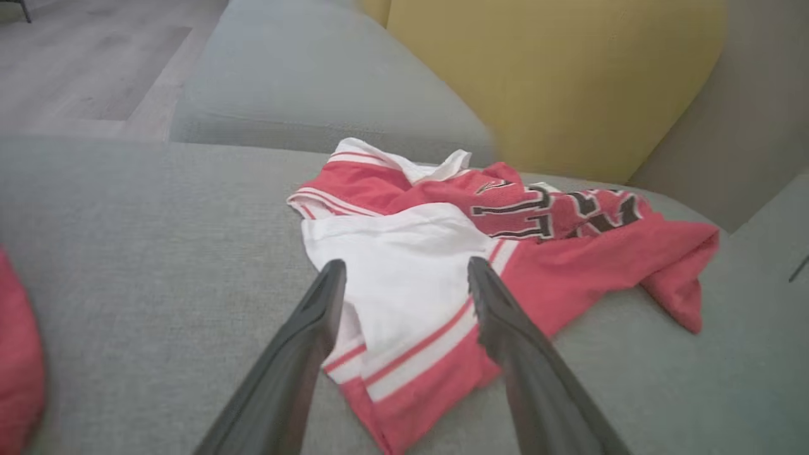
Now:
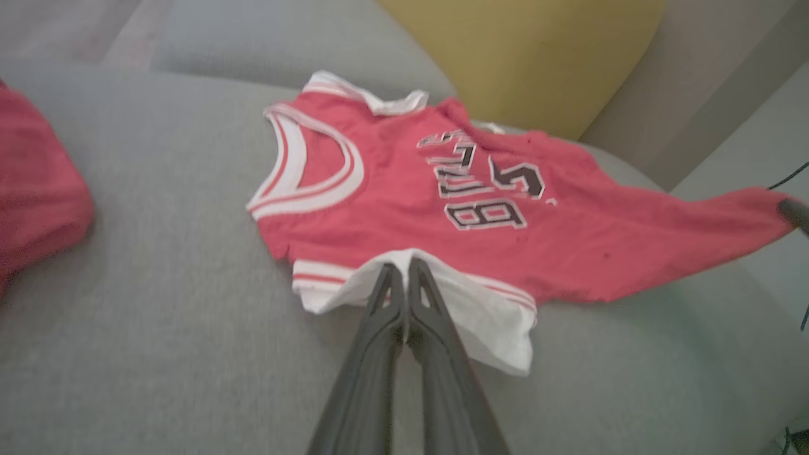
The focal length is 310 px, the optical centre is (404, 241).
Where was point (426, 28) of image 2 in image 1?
[455, 67]
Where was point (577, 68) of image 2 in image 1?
[630, 107]
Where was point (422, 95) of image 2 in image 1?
[464, 155]
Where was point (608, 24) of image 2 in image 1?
[665, 59]
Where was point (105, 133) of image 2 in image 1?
[88, 243]
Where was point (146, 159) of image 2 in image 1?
[132, 282]
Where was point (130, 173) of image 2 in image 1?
[109, 307]
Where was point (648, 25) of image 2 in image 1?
[707, 57]
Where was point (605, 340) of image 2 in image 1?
out of view
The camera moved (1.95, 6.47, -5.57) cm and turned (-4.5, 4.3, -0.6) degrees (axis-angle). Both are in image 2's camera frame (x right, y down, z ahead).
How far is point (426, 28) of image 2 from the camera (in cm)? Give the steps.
Match in image 1: (455, 67)
Lens distortion: small
With the camera's turn undone = (455, 67) rotated by (4.5, -4.3, 0.6) degrees = (435, 36)
Disparity in x = 435 - 426 = 9 px, too small to triangulate
Depth ≈ 83.3 cm
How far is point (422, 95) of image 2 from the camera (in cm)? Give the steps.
Match in image 1: (464, 155)
Lens distortion: small
With the camera's turn undone = (464, 155) rotated by (4.5, -4.3, 0.6) degrees = (442, 130)
Disparity in y = 130 - 95 = 35 px
Pixels from centre = 130 - 241 = -111 px
Depth = (focal length × move down - pixels from centre × move ahead) / disparity = (310 × 6.47 - (-111) × (-5.57)) / 35 = (2005.7 - 618.27) / 35 = 1387.43 / 35 = 39.6 cm
